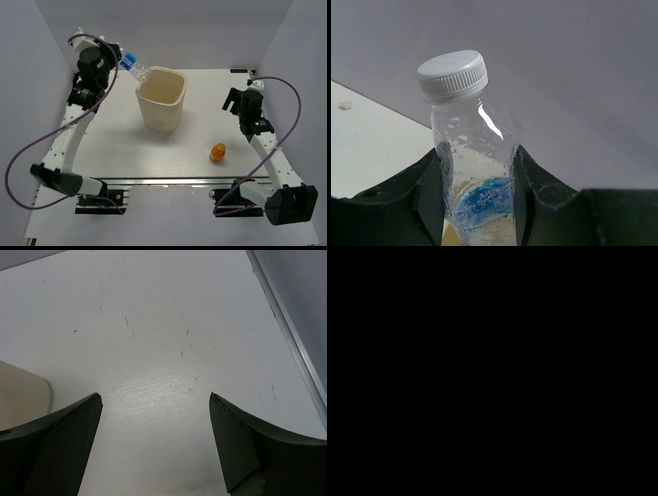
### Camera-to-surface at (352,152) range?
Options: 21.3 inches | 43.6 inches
21.3 inches

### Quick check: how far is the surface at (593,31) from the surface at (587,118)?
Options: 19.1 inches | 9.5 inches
9.5 inches

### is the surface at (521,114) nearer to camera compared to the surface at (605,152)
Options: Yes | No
Yes

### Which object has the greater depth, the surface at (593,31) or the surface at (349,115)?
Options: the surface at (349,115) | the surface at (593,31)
the surface at (349,115)

